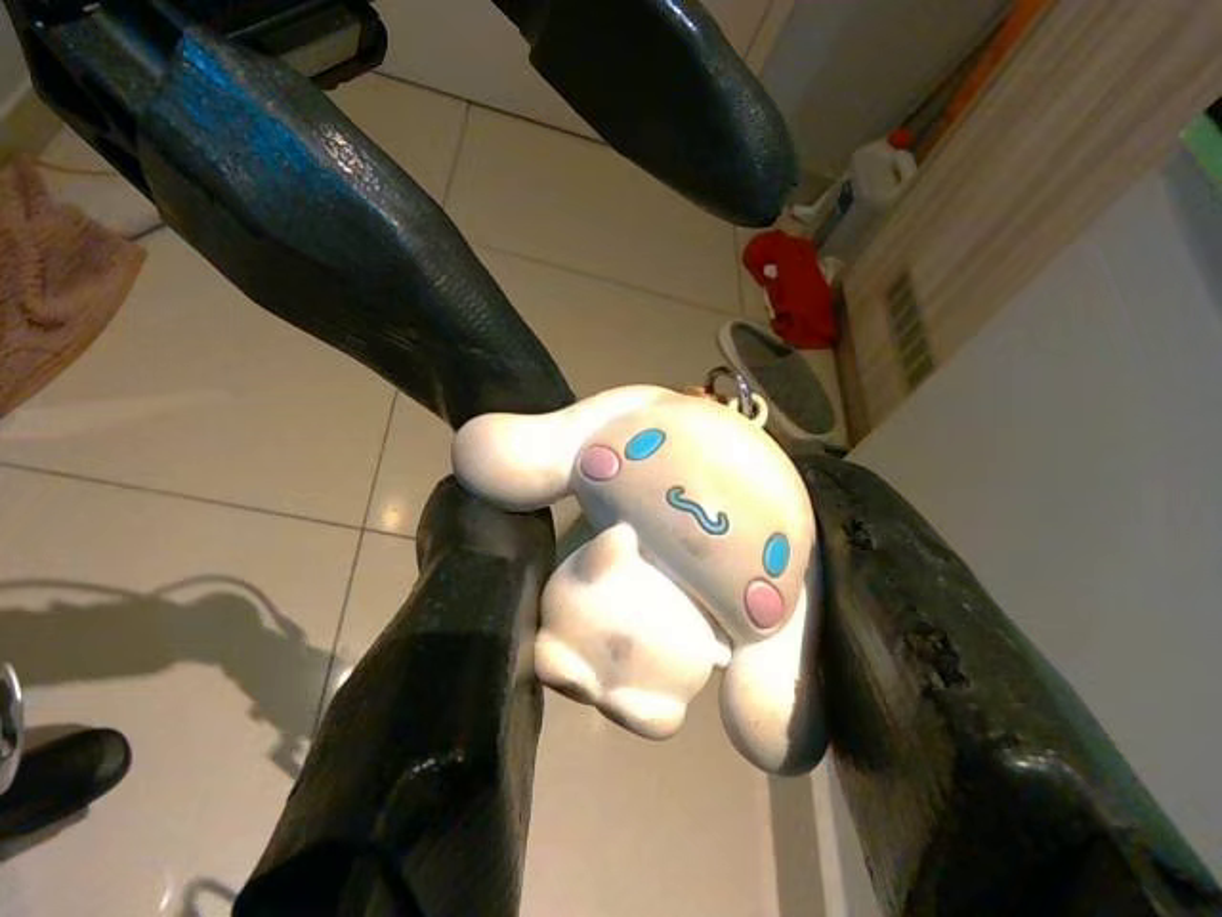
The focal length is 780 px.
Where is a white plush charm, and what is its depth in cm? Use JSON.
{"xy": [694, 577], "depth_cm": 7.7}
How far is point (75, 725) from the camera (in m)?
0.73
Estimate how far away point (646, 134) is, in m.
0.14
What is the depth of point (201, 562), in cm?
83.8
